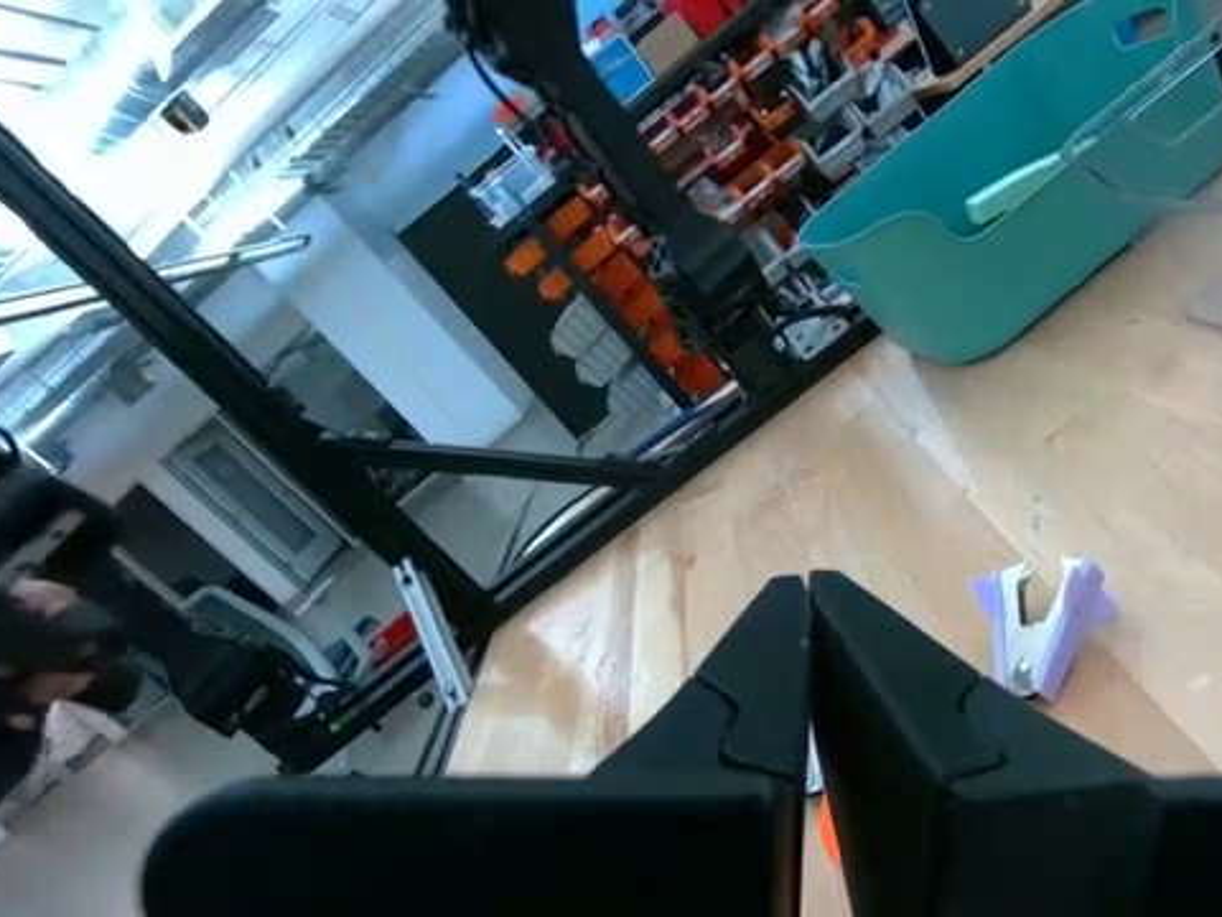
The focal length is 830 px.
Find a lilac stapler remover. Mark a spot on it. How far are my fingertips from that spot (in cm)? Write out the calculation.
Where the fingertips would meet: pixel (803, 606), depth: about 10.9 cm
Lilac stapler remover: pixel (1032, 648), depth: about 30.4 cm
Ahead = object depth - fingertip depth = 30.4 - 10.9 = 19.5 cm
Right of the fingertips: about 10.4 cm
Down from the fingertips: about 4.9 cm
Distance = sqrt(ahead^2 + right^2 + down^2) = sqrt(19.5^2 + 10.4^2 + 4.9^2) = 22.6 cm
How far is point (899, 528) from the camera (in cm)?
45.7
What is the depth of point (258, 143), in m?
4.309
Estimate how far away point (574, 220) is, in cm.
270.7
